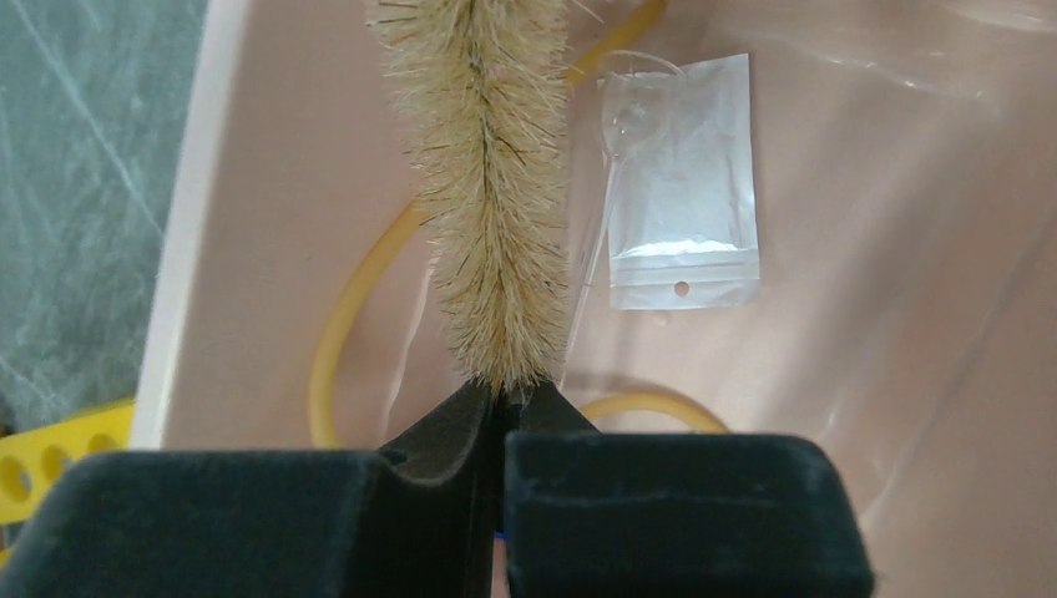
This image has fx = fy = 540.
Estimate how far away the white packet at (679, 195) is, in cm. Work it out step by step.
Real size ≈ 9.4 cm
Edge pixels: (673, 75), (686, 308)
Size in the image = sqrt((686 - 673)^2 + (308 - 75)^2) = 233 px
Depth = focal length * real size / size in the image = 540 * 9.4 / 233 = 21.8 cm
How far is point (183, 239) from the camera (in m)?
0.12
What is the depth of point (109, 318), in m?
0.34
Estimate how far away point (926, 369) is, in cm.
20.4
